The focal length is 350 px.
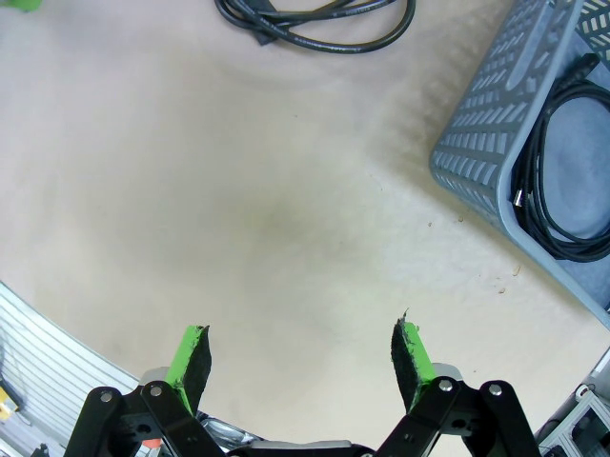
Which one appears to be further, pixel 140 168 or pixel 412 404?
pixel 140 168

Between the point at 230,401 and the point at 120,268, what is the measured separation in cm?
16.7

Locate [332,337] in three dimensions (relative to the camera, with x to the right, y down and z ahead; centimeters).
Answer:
(2.3, 8.7, 28.4)

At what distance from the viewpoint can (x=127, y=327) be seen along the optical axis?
0.953ft

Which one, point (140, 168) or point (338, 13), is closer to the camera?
point (338, 13)

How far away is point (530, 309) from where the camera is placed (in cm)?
27.4

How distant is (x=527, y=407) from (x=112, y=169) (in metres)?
0.499

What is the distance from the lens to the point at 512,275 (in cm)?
26.5

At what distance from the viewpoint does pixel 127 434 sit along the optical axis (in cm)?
7.9

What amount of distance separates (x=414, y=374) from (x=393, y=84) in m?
0.199

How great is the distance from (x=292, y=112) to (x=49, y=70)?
0.754 feet

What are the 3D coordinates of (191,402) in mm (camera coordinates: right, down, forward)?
(-37, 54, 99)

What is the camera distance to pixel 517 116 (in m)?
0.127

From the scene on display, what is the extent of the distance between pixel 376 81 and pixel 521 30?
4.36 inches

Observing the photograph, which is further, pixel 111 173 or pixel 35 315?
pixel 35 315

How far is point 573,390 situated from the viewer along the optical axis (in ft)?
1.008

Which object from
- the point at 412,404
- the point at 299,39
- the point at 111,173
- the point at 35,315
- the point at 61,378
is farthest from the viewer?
the point at 61,378

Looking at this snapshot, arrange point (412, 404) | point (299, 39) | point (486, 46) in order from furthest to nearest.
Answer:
1. point (486, 46)
2. point (299, 39)
3. point (412, 404)

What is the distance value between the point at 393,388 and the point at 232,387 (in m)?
0.155

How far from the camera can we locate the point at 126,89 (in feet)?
0.753

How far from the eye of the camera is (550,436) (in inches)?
12.62

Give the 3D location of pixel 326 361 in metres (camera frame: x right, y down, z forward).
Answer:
(0.019, 0.112, 0.292)

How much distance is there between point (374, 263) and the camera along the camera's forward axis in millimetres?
265
